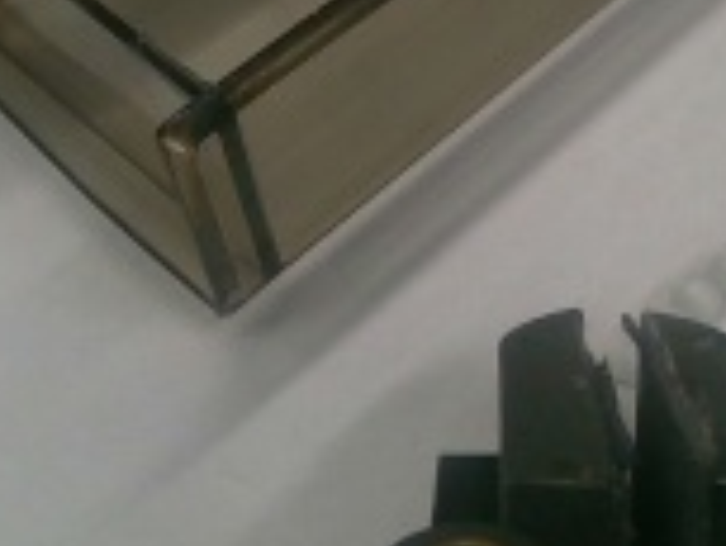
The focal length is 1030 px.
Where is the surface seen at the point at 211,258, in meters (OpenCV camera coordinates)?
(-0.015, -0.001, 0.108)

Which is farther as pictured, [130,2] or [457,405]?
[130,2]

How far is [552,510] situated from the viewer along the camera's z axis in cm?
7.3

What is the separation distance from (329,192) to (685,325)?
0.042 m

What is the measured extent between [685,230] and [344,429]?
48 mm

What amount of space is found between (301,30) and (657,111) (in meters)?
0.058

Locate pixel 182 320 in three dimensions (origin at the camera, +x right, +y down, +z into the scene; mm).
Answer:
(-20, 6, 123)

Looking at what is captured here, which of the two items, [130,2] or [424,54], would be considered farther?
[130,2]

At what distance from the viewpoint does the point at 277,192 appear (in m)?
0.108

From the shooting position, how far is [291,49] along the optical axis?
0.096 metres

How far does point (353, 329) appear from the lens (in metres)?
0.120

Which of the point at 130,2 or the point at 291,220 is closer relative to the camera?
the point at 291,220

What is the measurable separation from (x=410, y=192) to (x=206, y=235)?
3.3 centimetres

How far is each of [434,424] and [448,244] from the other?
2.4 cm

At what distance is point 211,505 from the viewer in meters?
0.110

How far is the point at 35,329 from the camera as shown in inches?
4.86

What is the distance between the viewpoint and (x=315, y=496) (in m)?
0.109

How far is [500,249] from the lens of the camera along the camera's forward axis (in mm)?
124

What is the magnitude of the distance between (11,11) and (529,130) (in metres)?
0.061

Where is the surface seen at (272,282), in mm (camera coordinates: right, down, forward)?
(-10, 1, 124)

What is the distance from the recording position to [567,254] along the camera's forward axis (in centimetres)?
12.3
